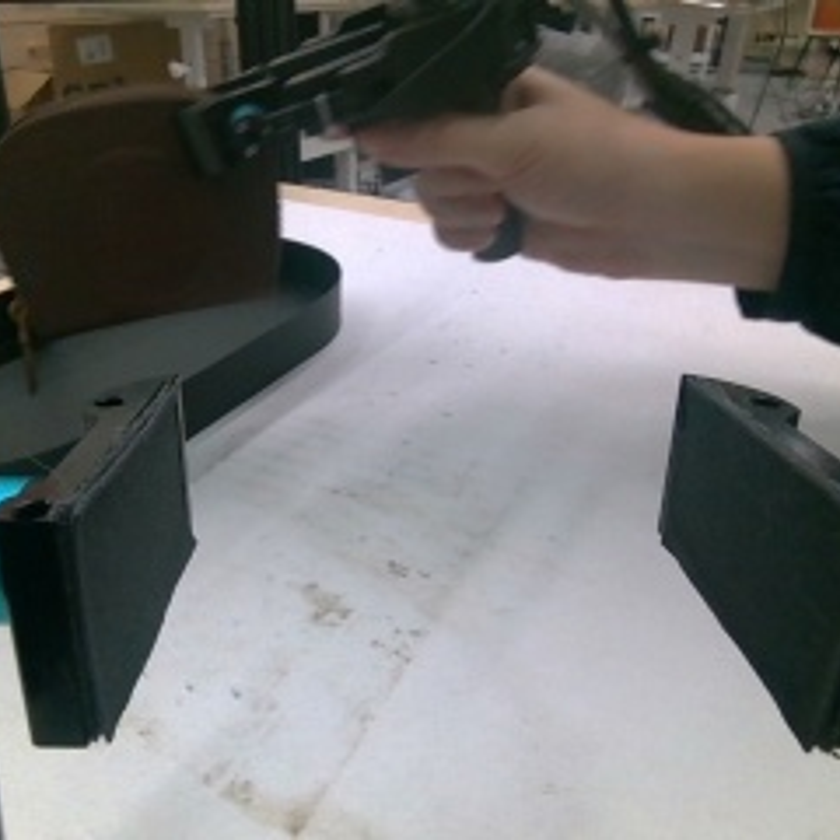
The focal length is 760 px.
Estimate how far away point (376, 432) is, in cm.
35.0
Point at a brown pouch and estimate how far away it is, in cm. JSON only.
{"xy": [134, 236], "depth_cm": 29.1}
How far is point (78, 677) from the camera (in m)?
0.075
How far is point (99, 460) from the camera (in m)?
0.083
